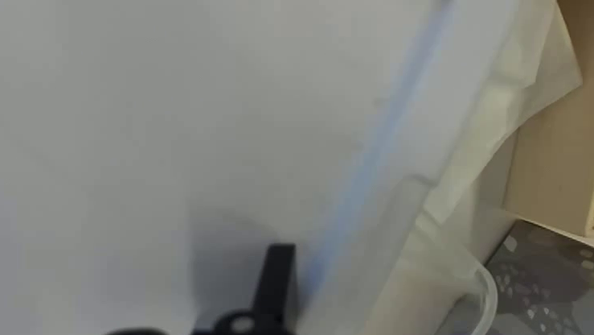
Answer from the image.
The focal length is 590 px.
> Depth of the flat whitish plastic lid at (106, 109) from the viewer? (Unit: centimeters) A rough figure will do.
15cm
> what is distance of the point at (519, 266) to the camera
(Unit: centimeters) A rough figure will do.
33cm
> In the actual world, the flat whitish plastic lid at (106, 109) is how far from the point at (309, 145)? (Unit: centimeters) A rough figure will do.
5cm
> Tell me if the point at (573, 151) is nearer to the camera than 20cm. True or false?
false
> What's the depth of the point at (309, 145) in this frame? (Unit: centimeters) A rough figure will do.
16cm
